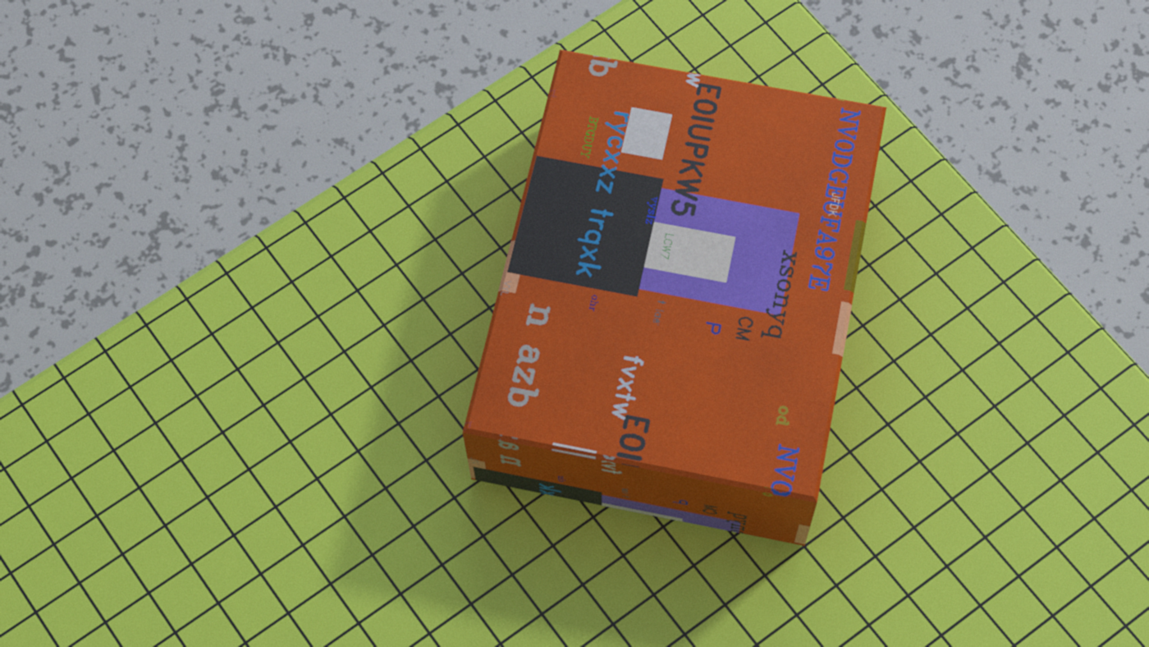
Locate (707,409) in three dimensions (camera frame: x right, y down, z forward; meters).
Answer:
(0.025, 0.016, 0.373)

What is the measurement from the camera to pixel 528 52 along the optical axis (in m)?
1.23

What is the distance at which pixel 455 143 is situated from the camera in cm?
42.8

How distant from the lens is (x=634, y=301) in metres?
0.38

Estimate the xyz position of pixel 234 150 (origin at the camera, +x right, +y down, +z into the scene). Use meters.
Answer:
(-0.204, -0.104, 1.208)

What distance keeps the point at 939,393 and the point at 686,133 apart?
7.3cm

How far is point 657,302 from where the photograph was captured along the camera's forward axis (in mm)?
382

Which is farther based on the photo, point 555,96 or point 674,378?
point 555,96

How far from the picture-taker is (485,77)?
1.23m

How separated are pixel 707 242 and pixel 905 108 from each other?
0.85 m

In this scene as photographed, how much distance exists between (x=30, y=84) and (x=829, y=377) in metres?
0.95

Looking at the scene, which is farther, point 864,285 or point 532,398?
point 864,285

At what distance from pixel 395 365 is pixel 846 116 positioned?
103mm

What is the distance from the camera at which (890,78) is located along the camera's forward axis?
1221 mm

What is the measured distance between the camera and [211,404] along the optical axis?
1.329 feet

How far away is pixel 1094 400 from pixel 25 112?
0.94 metres

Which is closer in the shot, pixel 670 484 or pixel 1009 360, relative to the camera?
pixel 670 484

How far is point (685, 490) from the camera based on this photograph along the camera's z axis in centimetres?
37.6

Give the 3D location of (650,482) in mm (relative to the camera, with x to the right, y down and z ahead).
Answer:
(14, 30, 376)

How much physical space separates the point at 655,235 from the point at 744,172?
2.2 centimetres

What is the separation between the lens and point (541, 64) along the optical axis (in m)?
0.44
